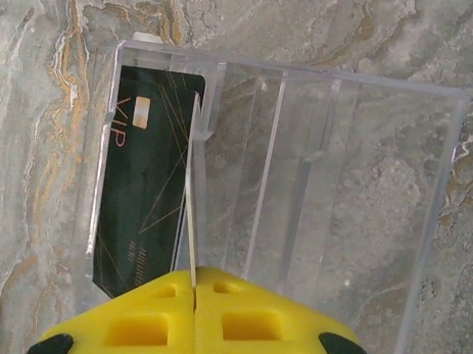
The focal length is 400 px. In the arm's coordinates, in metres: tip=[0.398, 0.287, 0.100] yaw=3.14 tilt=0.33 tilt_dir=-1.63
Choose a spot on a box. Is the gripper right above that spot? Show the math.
Box: at (322, 165)
Going straight down, the gripper lands at: (189, 196)
Error right in the picture ≈ 0.058 m
Error up in the picture ≈ 0.013 m
Picture right, in the arm's axes = (cos(yaw), sin(yaw)) = (cos(3.14), sin(3.14)) = (-1.000, 0.002)
Picture up, in the arm's axes = (-sin(yaw), cos(yaw)) = (-0.002, -1.000)
Move = error right · picture right + error up · picture up = 0.058 · (-1.000, 0.002) + 0.013 · (-0.002, -1.000) = (-0.058, -0.013) m
Goal = tip + move = (0.398, 0.287) + (-0.058, -0.013) = (0.340, 0.274) m
Length of the move = √((-0.058)² + (-0.013)²) = 0.059 m
Lined up (within 0.02 m)? 0.059 ≥ 0.02, so no
